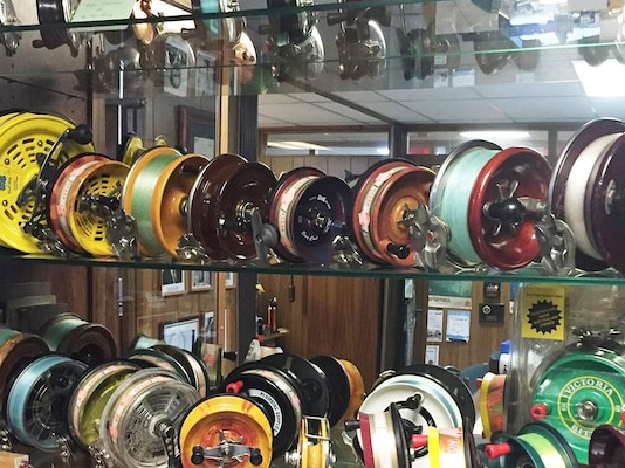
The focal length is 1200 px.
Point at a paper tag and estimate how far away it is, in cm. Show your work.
Position in the image: (104, 11)
Opposite edges: (73, 16), (132, 6)
Size in pixels = sqrt((132 - 73)^2 + (16 - 6)^2) = 60 px
Physical size: about 7.0 cm
Distance = focal length * physical size / size in pixels = 1200 * 7.0 / 60 = 140.0 cm
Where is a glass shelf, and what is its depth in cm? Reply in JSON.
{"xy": [345, 67], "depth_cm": 149.7}
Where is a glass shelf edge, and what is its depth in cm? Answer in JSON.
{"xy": [337, 273], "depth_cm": 129.0}
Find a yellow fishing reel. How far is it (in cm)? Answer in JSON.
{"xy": [13, 172], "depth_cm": 143.9}
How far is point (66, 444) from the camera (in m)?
1.44
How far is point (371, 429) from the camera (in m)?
1.26
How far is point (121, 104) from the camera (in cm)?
171.3
